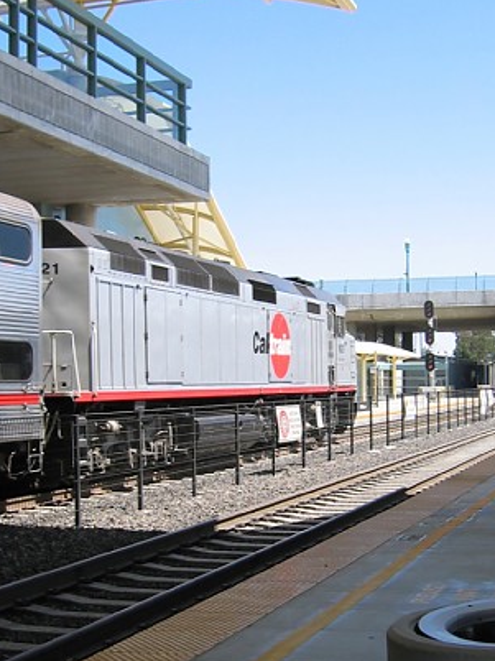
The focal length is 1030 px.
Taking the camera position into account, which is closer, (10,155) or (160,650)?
(160,650)

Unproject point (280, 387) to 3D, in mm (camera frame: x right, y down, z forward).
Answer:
(755, 1304, 23659)

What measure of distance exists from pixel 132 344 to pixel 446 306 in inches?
1836

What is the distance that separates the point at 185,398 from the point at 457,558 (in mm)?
10305

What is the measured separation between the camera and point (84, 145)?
697 inches

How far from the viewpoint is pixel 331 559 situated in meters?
9.72

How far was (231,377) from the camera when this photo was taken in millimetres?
20855

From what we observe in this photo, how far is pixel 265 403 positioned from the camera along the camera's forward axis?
21883 mm

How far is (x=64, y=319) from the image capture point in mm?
16030

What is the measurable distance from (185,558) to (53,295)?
6.93 metres

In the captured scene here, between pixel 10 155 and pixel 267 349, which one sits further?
pixel 267 349

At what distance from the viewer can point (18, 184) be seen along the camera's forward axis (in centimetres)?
2054

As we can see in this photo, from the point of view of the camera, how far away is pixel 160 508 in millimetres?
14271

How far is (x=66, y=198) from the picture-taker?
72.1 ft

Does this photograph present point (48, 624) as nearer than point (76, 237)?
Yes

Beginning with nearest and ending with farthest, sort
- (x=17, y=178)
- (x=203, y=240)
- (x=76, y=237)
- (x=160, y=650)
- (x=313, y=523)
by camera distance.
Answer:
1. (x=160, y=650)
2. (x=313, y=523)
3. (x=76, y=237)
4. (x=17, y=178)
5. (x=203, y=240)

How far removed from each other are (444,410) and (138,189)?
28022 millimetres

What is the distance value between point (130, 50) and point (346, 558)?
1321 cm

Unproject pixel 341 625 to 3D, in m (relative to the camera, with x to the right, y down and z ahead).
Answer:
(0.63, 2.00, 6.85)

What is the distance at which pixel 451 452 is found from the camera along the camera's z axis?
25123 mm

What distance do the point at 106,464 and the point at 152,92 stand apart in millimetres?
8594

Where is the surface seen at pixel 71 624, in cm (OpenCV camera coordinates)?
(-134, 223, 776)

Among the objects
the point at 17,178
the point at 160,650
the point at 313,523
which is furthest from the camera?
the point at 17,178
